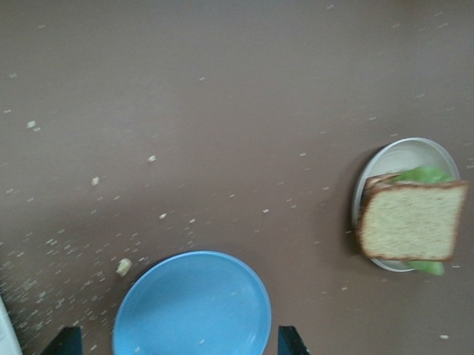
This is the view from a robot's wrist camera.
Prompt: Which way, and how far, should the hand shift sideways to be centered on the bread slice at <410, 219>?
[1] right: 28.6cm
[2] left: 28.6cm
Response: [1]

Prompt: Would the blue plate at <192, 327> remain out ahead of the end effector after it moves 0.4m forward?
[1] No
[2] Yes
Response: [1]

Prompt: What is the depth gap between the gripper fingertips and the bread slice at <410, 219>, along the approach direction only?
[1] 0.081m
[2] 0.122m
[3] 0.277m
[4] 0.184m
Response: [3]

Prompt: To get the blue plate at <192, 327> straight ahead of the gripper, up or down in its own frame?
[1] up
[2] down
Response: [2]

